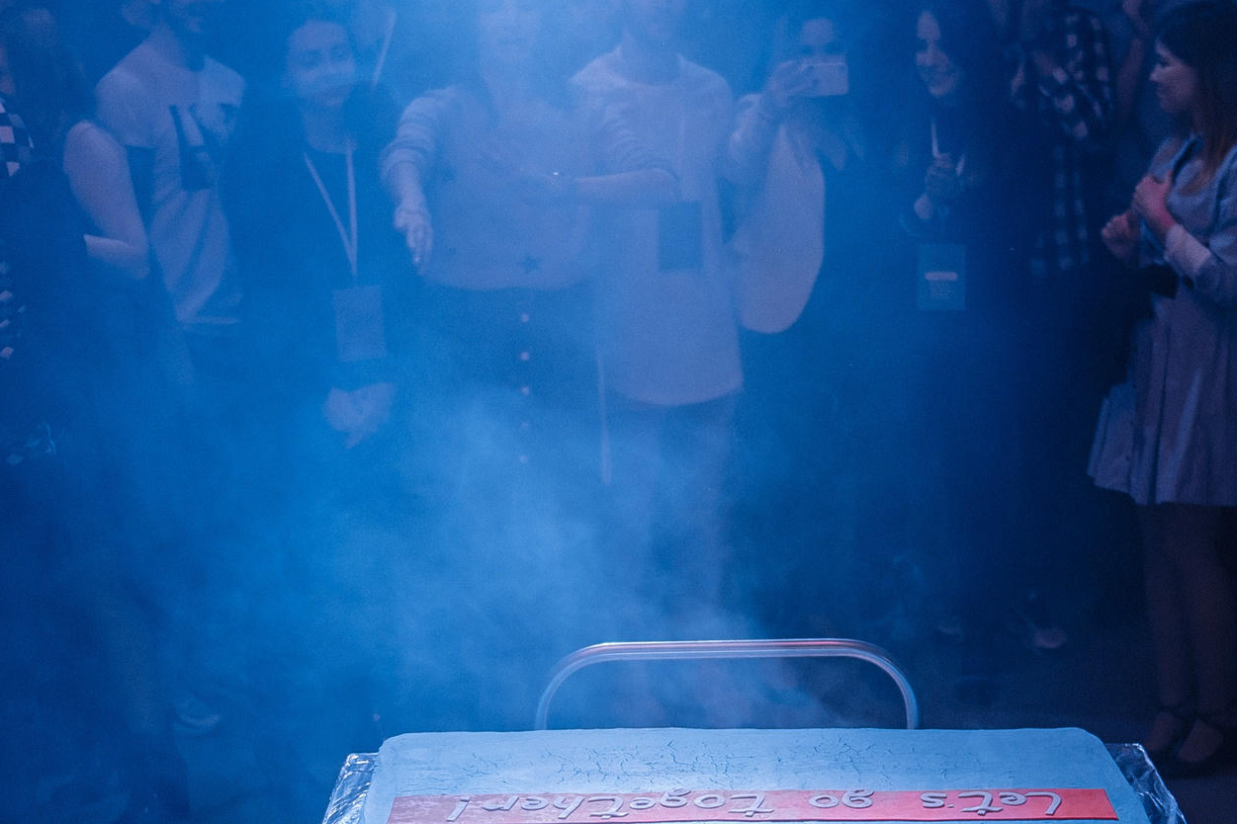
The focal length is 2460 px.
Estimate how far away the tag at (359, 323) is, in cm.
535.0
